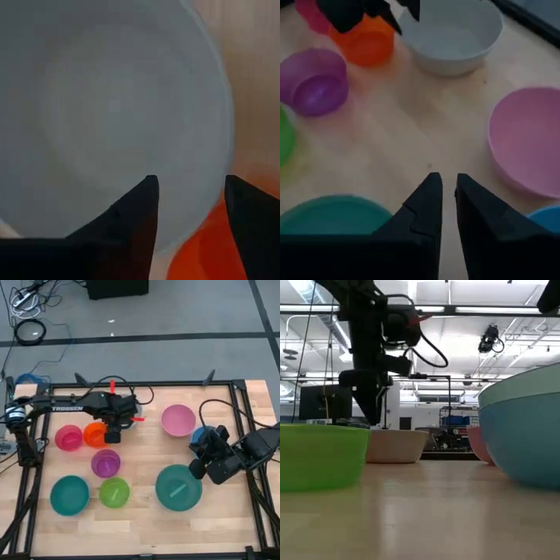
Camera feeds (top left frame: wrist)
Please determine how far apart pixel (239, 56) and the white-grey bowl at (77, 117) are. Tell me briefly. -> Close to 5.0 in.
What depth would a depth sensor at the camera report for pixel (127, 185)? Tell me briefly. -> Looks like 8.0 in.
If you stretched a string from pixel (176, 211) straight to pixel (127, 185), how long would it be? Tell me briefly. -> Just about 2.5 in.
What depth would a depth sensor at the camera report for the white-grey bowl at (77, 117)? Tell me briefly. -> Its depth is about 8.0 in.
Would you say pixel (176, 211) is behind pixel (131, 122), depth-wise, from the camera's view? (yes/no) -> No
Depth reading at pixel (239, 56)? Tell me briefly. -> Approximately 6.1 in.
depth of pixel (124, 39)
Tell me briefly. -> Roughly 6.9 in.
